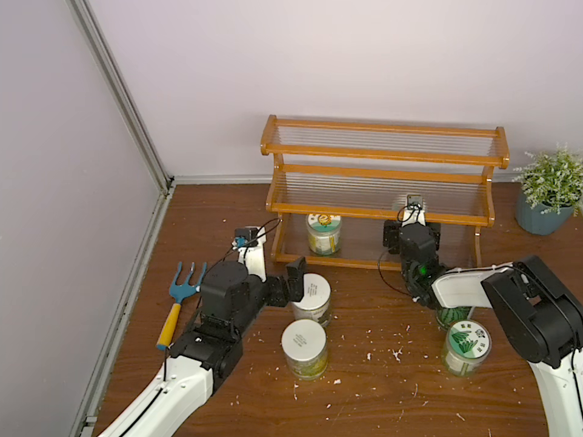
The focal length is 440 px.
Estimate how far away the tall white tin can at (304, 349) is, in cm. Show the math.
Edges: (304, 318), (304, 380)
Physical size ≈ 12.0 cm
Size in pixels = 380 - 318 = 62 px
Distance from the camera = focal length * physical size / size in pixels = 440 * 12.0 / 62 = 85.2 cm
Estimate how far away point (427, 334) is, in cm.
94.1
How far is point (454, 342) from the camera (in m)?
0.84
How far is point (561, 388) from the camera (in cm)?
59.7
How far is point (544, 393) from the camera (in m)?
0.63
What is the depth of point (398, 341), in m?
0.93
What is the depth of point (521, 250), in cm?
108.4
